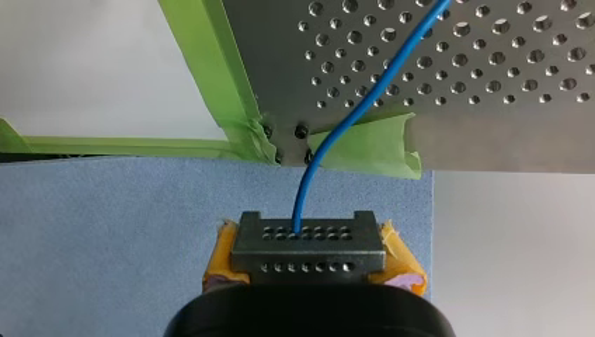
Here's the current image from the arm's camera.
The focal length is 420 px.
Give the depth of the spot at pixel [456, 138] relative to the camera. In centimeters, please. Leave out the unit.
30.2
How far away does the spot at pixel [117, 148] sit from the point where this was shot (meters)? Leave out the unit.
0.418
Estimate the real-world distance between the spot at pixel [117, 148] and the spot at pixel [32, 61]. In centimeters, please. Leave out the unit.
10.3
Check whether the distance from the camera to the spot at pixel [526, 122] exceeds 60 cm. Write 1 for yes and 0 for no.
0
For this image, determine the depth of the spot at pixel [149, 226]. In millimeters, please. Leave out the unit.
482
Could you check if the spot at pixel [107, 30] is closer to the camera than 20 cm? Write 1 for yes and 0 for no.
0
